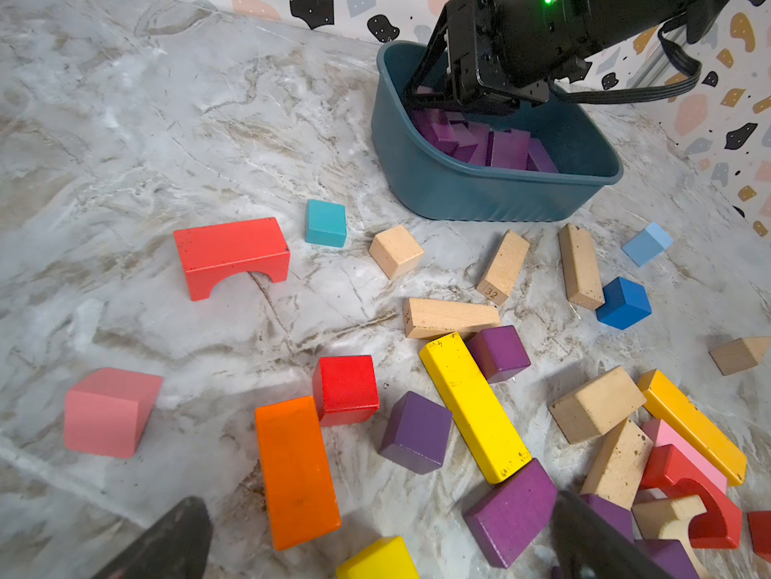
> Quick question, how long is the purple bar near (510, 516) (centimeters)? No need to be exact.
around 6 cm
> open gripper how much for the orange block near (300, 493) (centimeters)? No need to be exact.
around 3 cm
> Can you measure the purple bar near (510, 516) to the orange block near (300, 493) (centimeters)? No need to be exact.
around 12 cm
